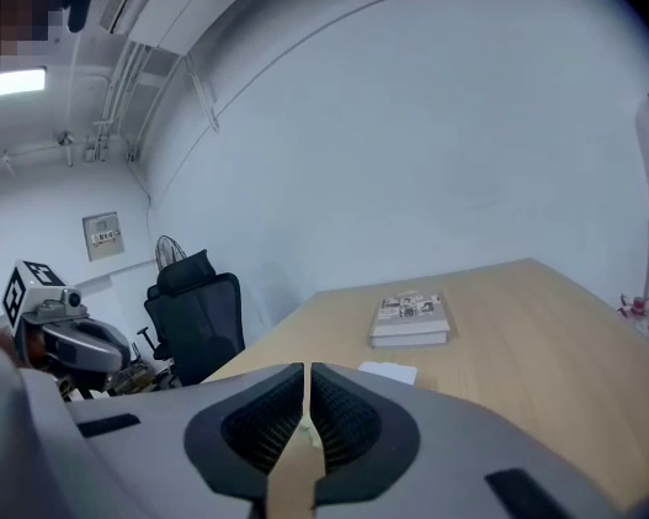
Find the depth of the lid seen at (387, 371). (Unit: centimeters) No need to be exact. Format: JSON
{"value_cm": 25}

depth of the spot at (205, 221)
(Unit: centimeters) No need to be exact. Format: JSON
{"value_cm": 140}

What distance separates the spot at (213, 342) from the lid seen at (387, 371) in centimeters? No need to be exact. Format: JSON
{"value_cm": 85}

Kindly provide the distance between the spot at (345, 295) and the spot at (392, 386). (Unit: centimeters) No need to be exact. Format: JSON
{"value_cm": 76}

Tell me how far it is between the spot at (363, 253) and the spot at (434, 207). (Unit: centimeters) No need to be exact. Format: JSON
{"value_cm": 36}

Range to the spot at (392, 386) in centimeters? No need to be exact. Format: JSON
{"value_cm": 7}

Which one's further back, the spot at (363, 253) or the spot at (434, 207)? Format: JSON
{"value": "spot at (363, 253)"}

What's the distance from my viewpoint to the spot at (277, 297) in centimeters? No need to be exact. Format: JSON
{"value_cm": 121}

